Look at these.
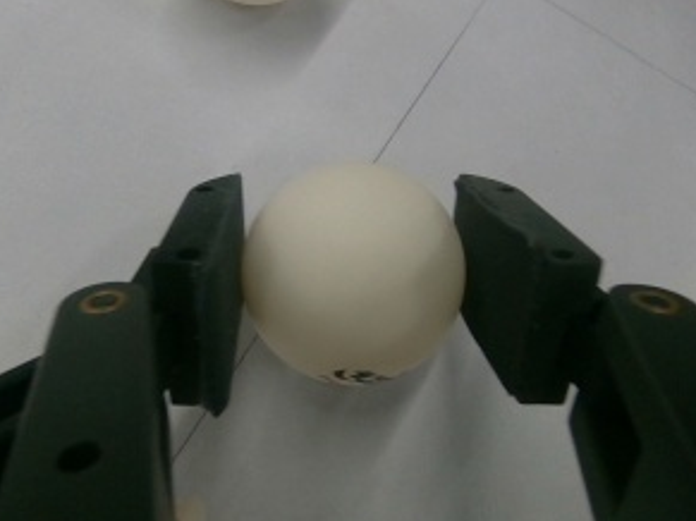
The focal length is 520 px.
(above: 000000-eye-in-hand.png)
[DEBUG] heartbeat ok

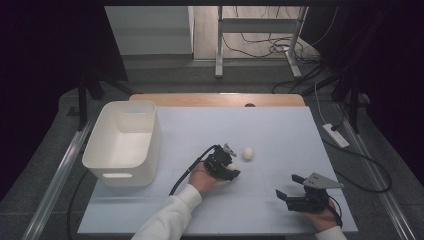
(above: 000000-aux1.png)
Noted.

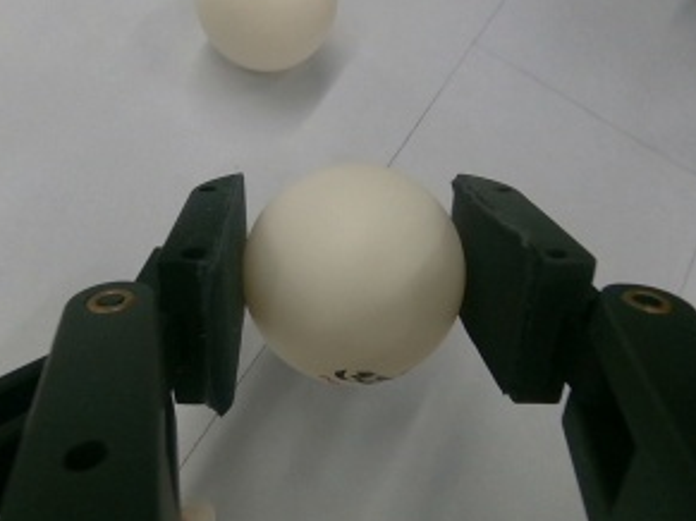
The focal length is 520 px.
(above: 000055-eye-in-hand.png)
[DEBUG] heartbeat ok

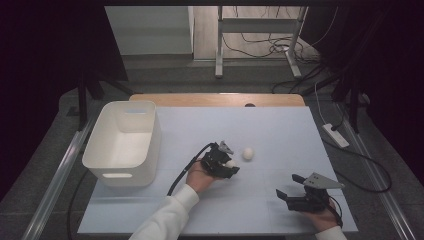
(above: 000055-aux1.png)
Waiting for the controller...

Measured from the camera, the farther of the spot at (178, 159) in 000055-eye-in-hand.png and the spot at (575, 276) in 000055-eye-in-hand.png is the spot at (178, 159) in 000055-eye-in-hand.png.
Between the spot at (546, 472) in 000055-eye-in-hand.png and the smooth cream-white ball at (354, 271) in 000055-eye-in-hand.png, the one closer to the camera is the smooth cream-white ball at (354, 271) in 000055-eye-in-hand.png.
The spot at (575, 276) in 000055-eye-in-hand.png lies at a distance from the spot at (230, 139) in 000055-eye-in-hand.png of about 4in.
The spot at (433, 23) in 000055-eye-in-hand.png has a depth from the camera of 7in.
